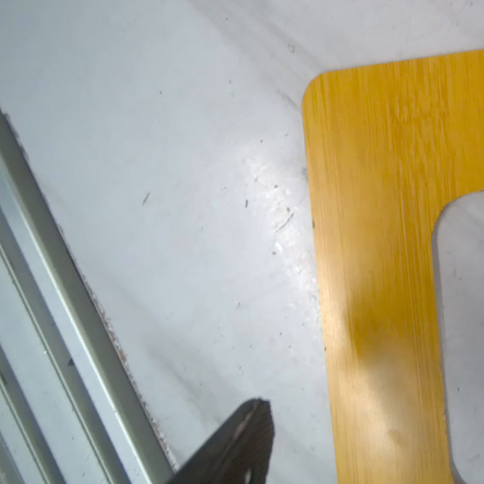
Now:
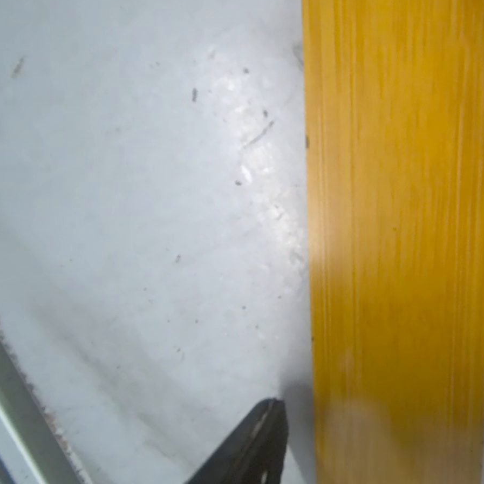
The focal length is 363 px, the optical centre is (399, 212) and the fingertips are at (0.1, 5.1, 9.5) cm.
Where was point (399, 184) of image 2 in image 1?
[369, 243]
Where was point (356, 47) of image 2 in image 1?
[337, 168]
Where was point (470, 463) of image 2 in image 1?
[438, 430]
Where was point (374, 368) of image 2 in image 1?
[366, 366]
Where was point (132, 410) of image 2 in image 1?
[209, 414]
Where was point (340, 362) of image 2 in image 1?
[344, 362]
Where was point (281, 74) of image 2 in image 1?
[296, 186]
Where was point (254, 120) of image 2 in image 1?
[282, 214]
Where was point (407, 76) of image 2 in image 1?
[367, 180]
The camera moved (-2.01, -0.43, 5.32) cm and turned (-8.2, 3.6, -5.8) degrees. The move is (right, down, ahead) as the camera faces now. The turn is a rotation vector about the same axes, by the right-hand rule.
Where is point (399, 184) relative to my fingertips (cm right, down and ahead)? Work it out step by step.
In image 1: (369, 243)
Lens distortion: small
With the camera's turn undone = (369, 243) rotated by (8.2, -3.6, 5.8) degrees = (346, 187)
Shift in x = 346 - 399 = -53 px
Pixels from centre = 346 - 399 = -53 px
Depth = (focal length * move right - pixels from centre * move ahead) / shift = (363 * (-2.01) - (-53) * 5.32) / (-53) = (-729.63 - (-281.96)) / (-53) = -447.67 / (-53) = 8.4 cm
Right of the camera = (x - centre x) * depth / focal length = (399 - 399) * 8.4 / 363 = 0.0 cm
Down from the camera = (y - centre y) * depth / focal length = (184 - 212) * 8.4 / 363 = -0.6 cm
Offset = (right, down, depth) - fingertips = (0.0, -0.6, 8.4) - (0.1, 5.1, 9.5) = (-0.1, -5.7, -1.1) cm
If I closed now, would that point be between the fingertips? no
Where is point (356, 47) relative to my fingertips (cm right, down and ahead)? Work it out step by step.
In image 1: (337, 168)
Lens distortion: small, but non-square pixels can throw off triangulation
Estimated depth ≈ 8.2 cm
Right of the camera ≈ -1.0 cm
Down from the camera ≈ -3.5 cm
Offset = (right, down, depth) - fingertips = (-1.0, -3.5, 8.2) - (0.1, 5.1, 9.5) = (-1.1, -8.6, -1.3) cm
If I closed now, would that point be between the fingertips? no
